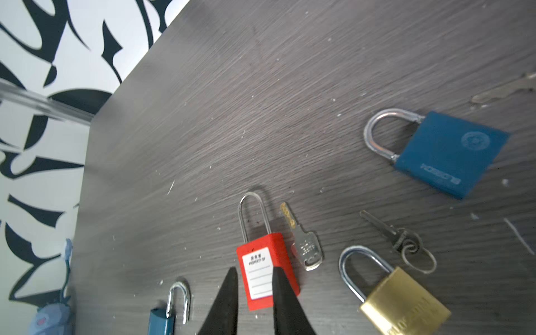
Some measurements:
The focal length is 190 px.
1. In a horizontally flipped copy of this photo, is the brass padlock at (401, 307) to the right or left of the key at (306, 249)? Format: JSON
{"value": "left"}
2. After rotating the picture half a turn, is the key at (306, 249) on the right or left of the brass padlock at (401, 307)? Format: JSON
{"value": "right"}
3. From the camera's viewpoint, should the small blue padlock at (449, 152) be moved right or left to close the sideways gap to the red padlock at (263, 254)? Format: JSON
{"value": "left"}
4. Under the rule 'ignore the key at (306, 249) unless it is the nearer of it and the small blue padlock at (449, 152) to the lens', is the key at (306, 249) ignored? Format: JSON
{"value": "yes"}
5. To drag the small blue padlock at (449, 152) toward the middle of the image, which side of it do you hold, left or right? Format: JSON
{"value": "left"}
